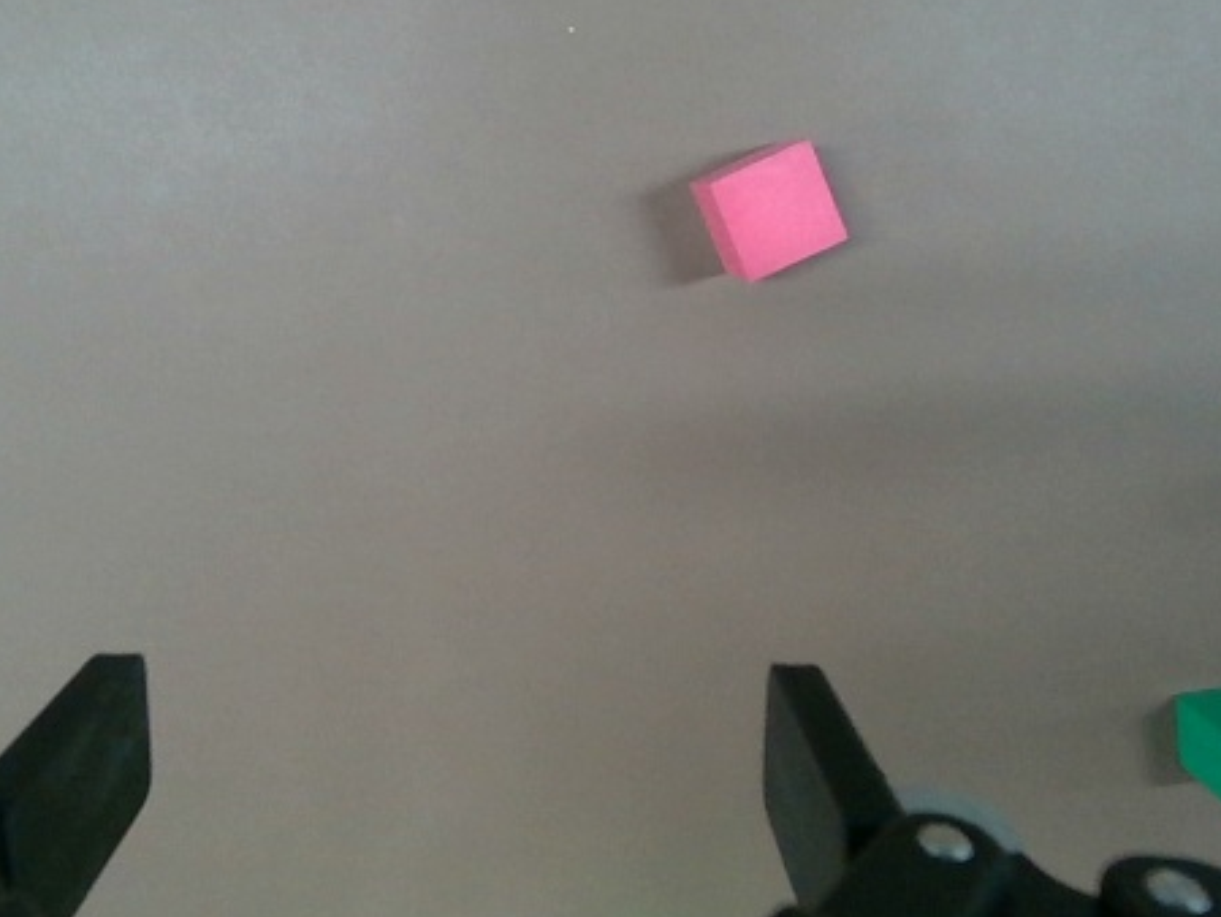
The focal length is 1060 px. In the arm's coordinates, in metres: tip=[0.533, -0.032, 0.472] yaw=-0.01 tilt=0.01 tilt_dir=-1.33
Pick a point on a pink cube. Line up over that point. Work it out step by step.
Pink cube: pixel (766, 204)
Spot straight below the gripper: (505, 349)
Gap right in the image ≈ 0.144 m
Gap up in the image ≈ 0.084 m
Image right, in the arm's axes = (cos(yaw), sin(yaw)) = (cos(-0.01), sin(-0.01)) = (1.000, -0.010)
Image up, in the arm's axes = (-sin(yaw), cos(yaw)) = (0.010, 1.000)
Move = gap right × image right + gap up × image up = 0.144 × (1.000, -0.010) + 0.084 × (0.010, 1.000) = (0.145, 0.083) m
New position = tip + move = (0.533, -0.032) + (0.145, 0.083) = (0.678, 0.051) m
Length of the move = √(0.145² + 0.083²) = 0.167 m
Lined up already (within 0.02 m)? 0.167 ≥ 0.02, so no
